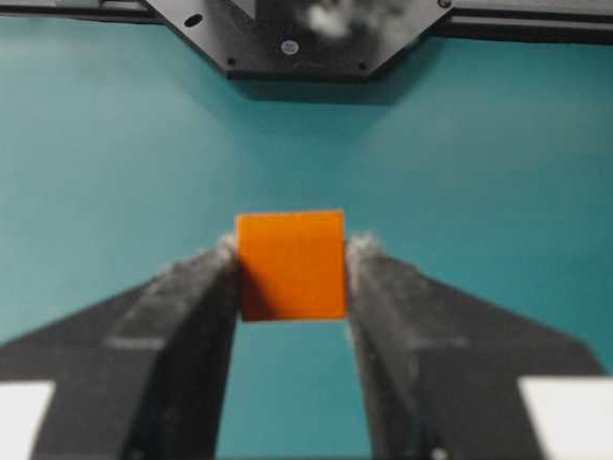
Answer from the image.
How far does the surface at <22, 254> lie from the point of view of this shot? 35.4 centimetres
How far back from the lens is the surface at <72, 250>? 35.7 centimetres
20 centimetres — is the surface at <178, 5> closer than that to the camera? no
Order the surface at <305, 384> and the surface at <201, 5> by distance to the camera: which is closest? the surface at <305, 384>
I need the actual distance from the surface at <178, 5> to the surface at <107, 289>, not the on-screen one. 16.9 centimetres
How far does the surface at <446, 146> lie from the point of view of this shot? 40.2 centimetres
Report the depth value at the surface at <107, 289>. 35.0 centimetres
